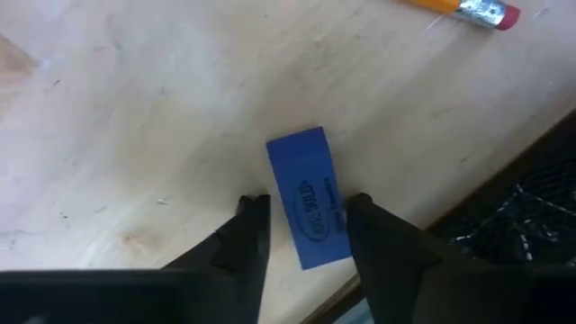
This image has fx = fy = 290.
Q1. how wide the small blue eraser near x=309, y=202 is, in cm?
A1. Around 1.9 cm across.

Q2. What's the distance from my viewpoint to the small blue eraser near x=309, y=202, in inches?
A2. Estimated at 3.9 in.

